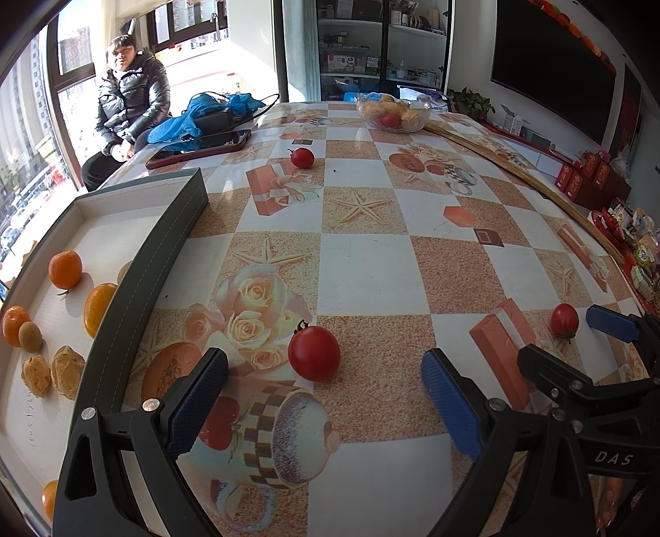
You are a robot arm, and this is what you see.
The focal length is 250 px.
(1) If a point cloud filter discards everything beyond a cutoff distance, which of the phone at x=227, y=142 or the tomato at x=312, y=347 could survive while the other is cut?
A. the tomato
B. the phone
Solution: A
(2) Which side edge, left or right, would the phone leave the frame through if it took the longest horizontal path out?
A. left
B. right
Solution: B
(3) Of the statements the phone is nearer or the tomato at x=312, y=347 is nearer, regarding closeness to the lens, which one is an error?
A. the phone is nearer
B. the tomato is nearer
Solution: A
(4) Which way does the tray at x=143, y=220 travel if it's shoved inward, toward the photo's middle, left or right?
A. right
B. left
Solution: A
